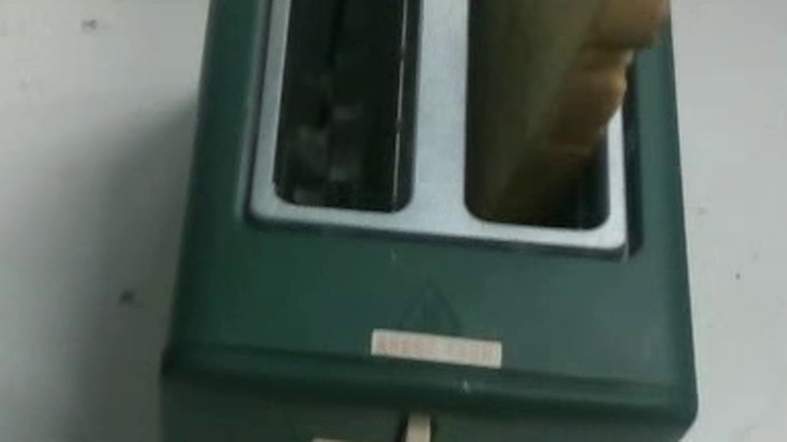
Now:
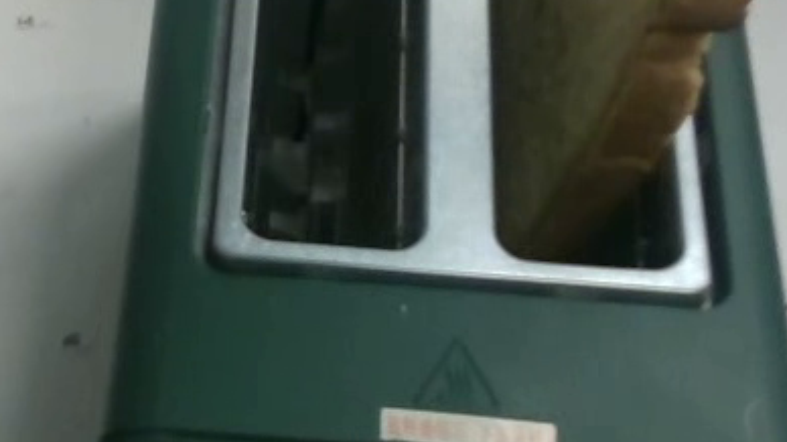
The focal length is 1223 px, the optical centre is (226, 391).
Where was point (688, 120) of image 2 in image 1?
[617, 116]
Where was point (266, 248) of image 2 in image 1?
[291, 211]
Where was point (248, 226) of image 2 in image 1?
[277, 194]
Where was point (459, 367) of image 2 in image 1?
[433, 302]
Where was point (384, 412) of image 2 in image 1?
[375, 333]
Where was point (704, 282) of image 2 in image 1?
[621, 241]
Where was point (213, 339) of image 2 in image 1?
[248, 278]
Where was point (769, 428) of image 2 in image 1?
[667, 350]
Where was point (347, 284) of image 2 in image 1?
[350, 239]
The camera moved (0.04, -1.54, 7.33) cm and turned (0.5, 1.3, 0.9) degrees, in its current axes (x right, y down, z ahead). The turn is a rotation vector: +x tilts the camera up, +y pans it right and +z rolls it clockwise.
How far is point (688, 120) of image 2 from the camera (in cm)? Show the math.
In image 1: (617, 116)
Lens distortion: small
Without the rotation = (617, 116) rotated by (-0.5, -1.3, -0.9) degrees = (582, 123)
Disparity in x = 582 - 688 = -106 px
Pixels from centre = 582 - 226 = 356 px
Depth = (focal length * move right - pixels from centre * move ahead) / disparity = (1223 * 0.04 - 356 * 7.33) / (-106) = (48.92 - 2609.48) / (-106) = -2560.56 / (-106) = 24.2 cm
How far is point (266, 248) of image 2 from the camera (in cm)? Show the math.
In image 1: (291, 211)
Lens distortion: small
Without the rotation = (291, 211) rotated by (-0.5, -1.3, -0.9) degrees = (260, 221)
Disparity in y = 221 - 248 = -27 px
Pixels from centre = 221 - 391 = -170 px
Depth = (focal length * move down - pixels from centre * move ahead) / disparity = (1223 * (-1.54) - (-170) * 7.33) / (-27) = (-1883.42 - (-1246.1)) / (-27) = -637.32 / (-27) = 23.6 cm
